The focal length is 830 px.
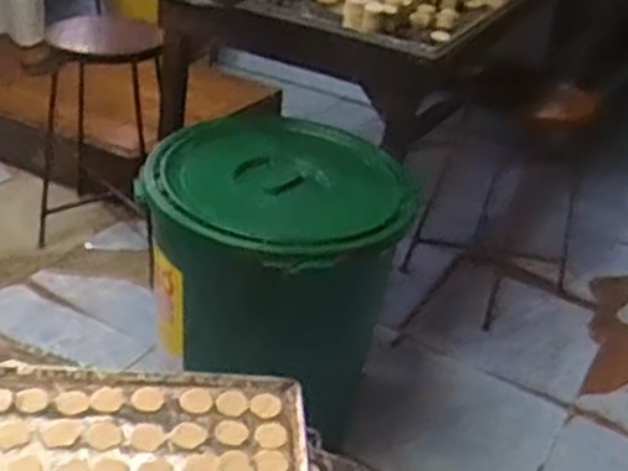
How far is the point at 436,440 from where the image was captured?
175.6 centimetres

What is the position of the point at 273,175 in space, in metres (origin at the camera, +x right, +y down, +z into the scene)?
(-0.068, -0.102, 1.401)

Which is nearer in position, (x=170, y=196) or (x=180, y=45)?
(x=170, y=196)

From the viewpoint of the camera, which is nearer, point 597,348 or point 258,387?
point 258,387

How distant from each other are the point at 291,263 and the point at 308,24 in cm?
46.0

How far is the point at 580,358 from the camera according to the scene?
6.740 ft

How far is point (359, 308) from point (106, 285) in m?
0.794

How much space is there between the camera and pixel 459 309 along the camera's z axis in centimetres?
202.3

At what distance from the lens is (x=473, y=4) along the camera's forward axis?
1584mm

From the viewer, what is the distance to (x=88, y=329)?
1.908m

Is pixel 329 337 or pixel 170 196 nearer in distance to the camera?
pixel 170 196

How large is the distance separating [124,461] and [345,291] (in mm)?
713

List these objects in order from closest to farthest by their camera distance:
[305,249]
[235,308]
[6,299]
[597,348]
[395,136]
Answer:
[305,249] → [235,308] → [395,136] → [6,299] → [597,348]

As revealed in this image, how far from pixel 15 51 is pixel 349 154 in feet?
4.960

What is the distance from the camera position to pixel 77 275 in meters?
2.003

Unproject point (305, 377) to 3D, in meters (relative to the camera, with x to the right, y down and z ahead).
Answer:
(-0.015, 0.256, 1.507)

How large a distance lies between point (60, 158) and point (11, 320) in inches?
25.00

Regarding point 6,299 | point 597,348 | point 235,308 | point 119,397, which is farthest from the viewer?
point 597,348

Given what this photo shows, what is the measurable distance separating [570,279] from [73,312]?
128.0cm

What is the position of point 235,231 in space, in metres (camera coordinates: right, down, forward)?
(-0.120, -0.007, 1.266)

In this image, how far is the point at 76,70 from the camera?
221.7cm

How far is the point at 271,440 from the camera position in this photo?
804mm

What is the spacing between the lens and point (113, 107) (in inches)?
88.22
